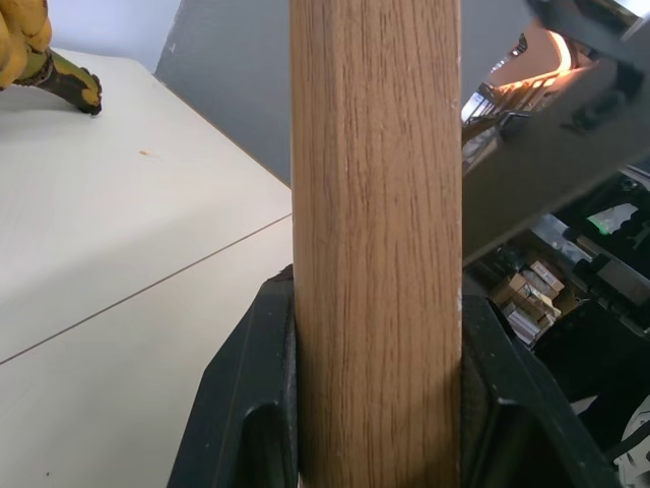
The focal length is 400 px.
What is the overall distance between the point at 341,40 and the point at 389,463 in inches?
2.94

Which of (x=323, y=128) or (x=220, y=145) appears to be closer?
(x=323, y=128)

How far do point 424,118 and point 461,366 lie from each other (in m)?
0.044

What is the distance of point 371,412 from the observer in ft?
0.221

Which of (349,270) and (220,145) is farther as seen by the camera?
(220,145)

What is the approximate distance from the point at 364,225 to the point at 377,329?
0.018m

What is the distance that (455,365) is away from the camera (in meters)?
0.068

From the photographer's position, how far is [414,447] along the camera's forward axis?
6.8cm

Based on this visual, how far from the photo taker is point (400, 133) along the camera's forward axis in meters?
0.070

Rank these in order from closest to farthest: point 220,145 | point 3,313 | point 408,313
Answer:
point 408,313 → point 3,313 → point 220,145

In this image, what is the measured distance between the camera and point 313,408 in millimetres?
71

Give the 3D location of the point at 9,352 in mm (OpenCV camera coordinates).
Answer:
(-192, 66, 241)

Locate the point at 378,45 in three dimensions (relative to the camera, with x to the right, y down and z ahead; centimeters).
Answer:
(1.0, -3.6, 7.1)

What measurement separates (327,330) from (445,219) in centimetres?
2.8

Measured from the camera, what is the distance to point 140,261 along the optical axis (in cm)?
36.1

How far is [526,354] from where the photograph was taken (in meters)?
0.066

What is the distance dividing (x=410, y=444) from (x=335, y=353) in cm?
2.1

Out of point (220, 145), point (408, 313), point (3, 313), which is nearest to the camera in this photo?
point (408, 313)

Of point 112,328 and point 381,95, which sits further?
point 112,328

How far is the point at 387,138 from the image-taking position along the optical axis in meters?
0.070

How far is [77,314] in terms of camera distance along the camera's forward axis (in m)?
0.285

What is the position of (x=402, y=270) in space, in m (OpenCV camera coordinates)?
(0.013, 0.004, 0.068)

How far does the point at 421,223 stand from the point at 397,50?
0.031 metres
